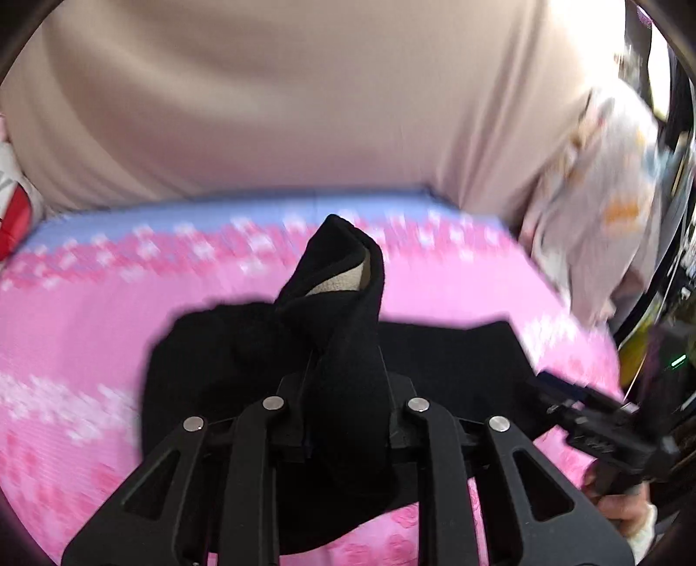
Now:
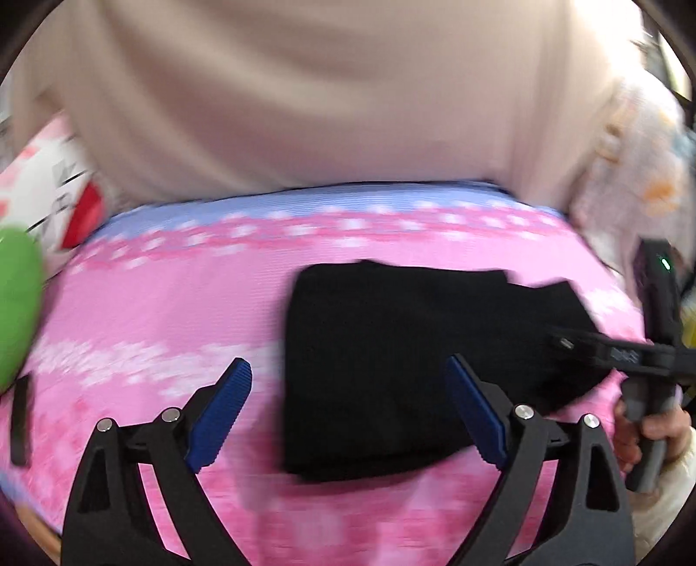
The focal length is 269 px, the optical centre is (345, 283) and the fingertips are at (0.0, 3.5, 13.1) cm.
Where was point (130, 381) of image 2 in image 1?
[41, 418]
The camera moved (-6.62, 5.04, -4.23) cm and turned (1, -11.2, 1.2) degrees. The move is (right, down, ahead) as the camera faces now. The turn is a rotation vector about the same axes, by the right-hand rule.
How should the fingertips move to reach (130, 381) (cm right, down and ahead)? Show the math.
Same point in image 1: (41, 418)
Lens distortion: too large to triangulate
Estimated depth: about 21.2 cm
Right of the camera: about -24.0 cm
Down from the camera: about 11.0 cm
Offset = (right, down, depth) - fingertips = (-24.0, 11.0, 21.2) - (0.0, 3.5, 13.1) = (-24.0, 7.5, 8.1) cm
Between the fingers? no
